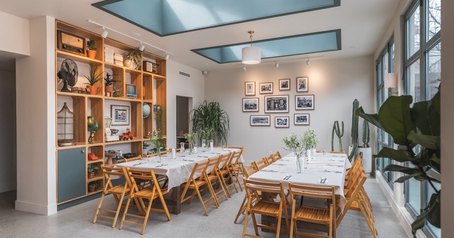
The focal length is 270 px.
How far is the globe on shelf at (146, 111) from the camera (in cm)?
636.3
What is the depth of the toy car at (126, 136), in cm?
582.0
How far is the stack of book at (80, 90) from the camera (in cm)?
481.4
